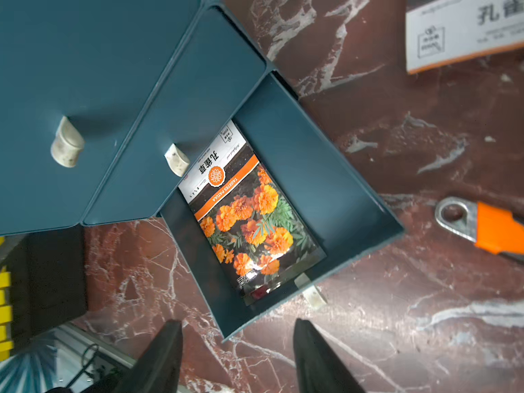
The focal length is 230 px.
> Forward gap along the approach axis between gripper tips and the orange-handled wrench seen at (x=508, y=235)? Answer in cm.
It's 6.8 centimeters.
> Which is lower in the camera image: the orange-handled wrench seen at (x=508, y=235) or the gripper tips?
The gripper tips are lower in the camera image.
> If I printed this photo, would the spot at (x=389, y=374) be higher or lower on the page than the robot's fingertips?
In the photo, the spot at (x=389, y=374) appears lower than the robot's fingertips.
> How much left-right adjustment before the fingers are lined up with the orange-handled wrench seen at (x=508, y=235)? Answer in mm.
Roughly 184 millimeters to the right for the orange-handled wrench seen at (x=508, y=235).
